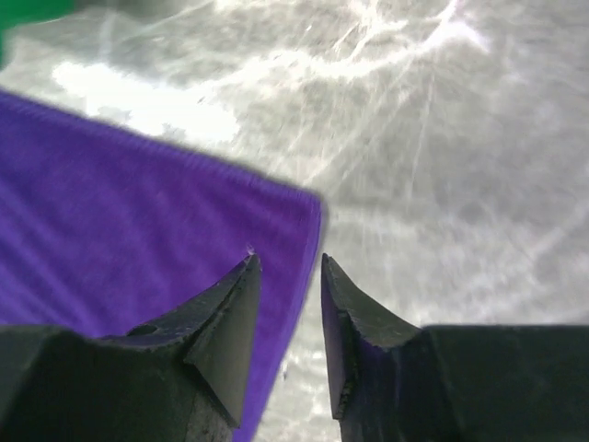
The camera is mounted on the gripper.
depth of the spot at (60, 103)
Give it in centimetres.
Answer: About 17.5cm.
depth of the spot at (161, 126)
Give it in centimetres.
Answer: About 17.4cm.
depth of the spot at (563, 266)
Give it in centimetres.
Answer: About 18.2cm.
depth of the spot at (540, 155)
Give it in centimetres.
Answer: About 15.5cm.
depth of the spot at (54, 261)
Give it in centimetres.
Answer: About 23.1cm.
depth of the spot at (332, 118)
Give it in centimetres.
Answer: About 16.0cm.
